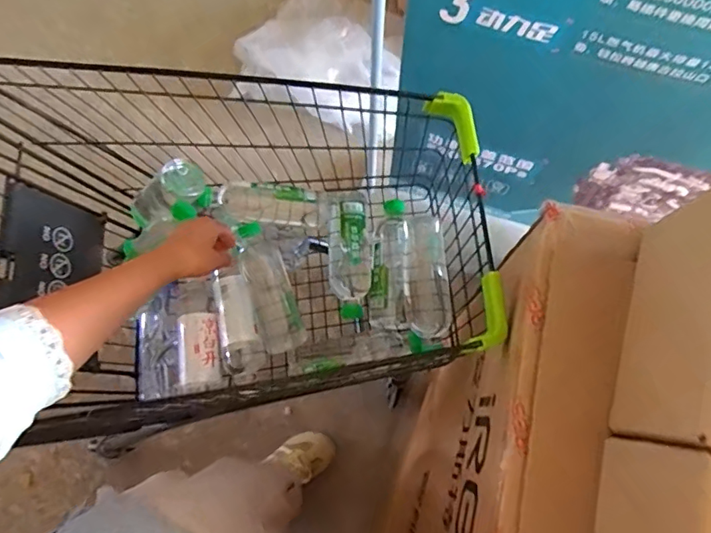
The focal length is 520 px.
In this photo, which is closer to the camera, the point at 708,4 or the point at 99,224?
the point at 708,4

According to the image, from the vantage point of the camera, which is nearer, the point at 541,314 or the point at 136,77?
the point at 541,314

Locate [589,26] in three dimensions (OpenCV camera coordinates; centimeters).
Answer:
(30.0, -30.7, 66.6)

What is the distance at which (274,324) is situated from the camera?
82.7cm

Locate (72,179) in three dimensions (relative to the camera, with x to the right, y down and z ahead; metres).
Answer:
(-0.425, -0.131, 0.778)

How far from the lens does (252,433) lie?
3.889 ft

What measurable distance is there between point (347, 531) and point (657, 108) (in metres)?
1.023

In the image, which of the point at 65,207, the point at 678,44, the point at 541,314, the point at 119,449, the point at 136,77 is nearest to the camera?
the point at 541,314

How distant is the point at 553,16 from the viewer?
0.672 metres

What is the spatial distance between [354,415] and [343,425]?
3.3cm

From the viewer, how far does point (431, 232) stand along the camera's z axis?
0.772m

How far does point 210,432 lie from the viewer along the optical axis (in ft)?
3.888

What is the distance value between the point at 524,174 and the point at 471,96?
0.650 ft

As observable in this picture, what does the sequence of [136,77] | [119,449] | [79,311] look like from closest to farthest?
[79,311]
[136,77]
[119,449]

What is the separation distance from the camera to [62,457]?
1207 millimetres

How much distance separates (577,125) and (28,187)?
0.902 metres

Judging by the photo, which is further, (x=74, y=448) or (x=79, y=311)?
(x=74, y=448)

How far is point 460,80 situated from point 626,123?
0.317 m

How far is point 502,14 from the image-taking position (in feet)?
2.263

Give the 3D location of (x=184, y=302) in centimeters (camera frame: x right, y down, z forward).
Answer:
(-27.9, 5.9, 84.7)

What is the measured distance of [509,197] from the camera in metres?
1.107

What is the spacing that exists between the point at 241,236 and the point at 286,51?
776mm

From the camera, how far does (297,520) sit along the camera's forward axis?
1135 mm
